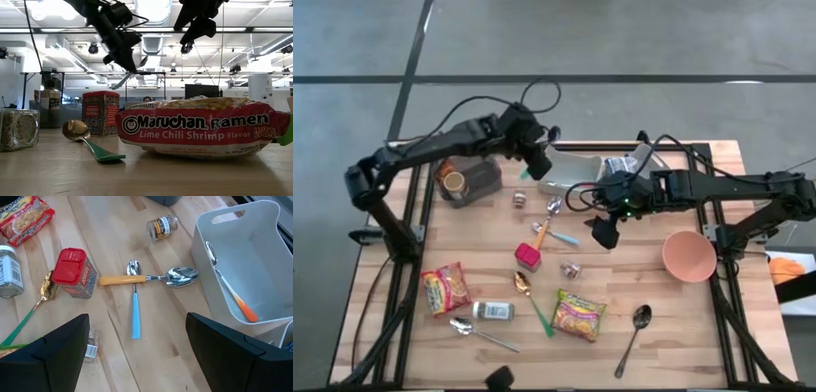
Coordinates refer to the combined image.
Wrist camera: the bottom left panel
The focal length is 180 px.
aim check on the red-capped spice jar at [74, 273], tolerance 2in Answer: No.
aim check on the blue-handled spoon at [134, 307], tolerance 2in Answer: No.
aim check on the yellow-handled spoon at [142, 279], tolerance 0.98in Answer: No.
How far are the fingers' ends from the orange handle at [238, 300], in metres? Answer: 0.285m.
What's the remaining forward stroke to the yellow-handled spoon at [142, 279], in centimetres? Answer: 24.1cm.
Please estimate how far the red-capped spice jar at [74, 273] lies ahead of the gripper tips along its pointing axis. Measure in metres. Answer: 0.187m.
